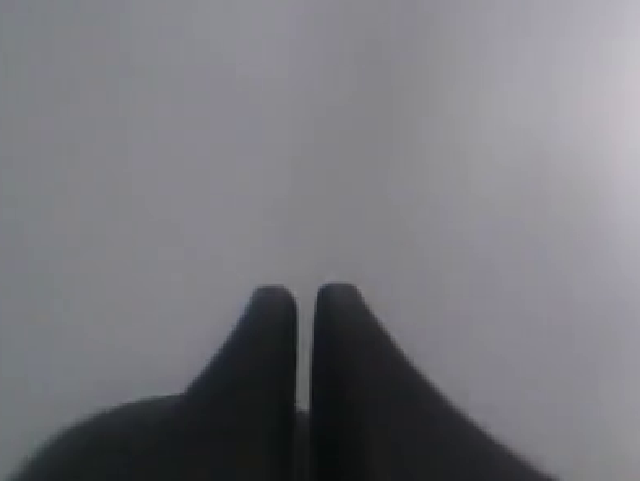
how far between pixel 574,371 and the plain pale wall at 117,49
3.0 ft
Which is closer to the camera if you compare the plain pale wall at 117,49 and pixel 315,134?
the plain pale wall at 117,49
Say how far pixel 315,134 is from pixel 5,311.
1.3 ft
